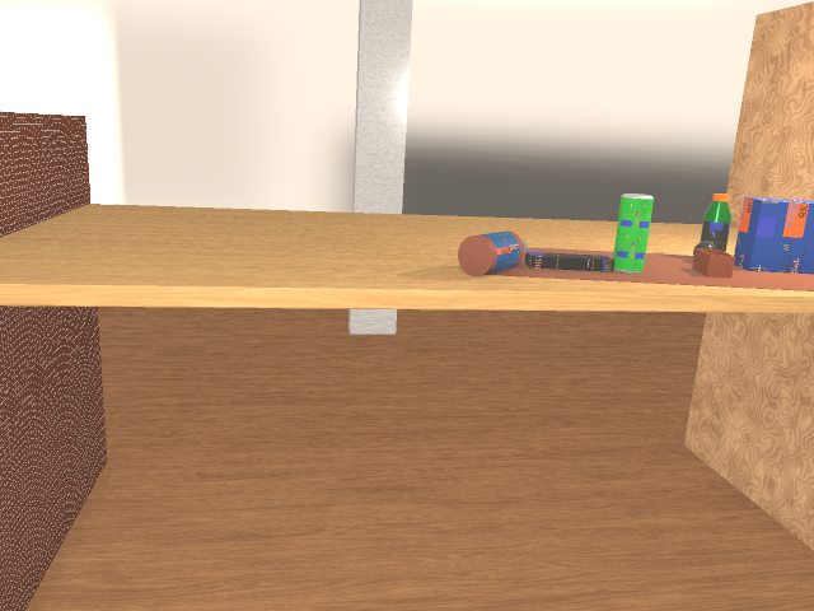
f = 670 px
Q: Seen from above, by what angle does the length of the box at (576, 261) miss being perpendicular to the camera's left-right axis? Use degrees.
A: About 89°.
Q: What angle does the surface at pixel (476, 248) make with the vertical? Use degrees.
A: About 0°.
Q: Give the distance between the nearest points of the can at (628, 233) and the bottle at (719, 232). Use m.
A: About 0.227 meters.
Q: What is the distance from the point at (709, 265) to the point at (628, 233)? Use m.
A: About 0.158 meters.
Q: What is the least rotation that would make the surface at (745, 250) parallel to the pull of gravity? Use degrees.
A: About 0°.
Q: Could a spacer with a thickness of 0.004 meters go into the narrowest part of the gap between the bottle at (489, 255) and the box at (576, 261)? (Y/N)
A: Y.
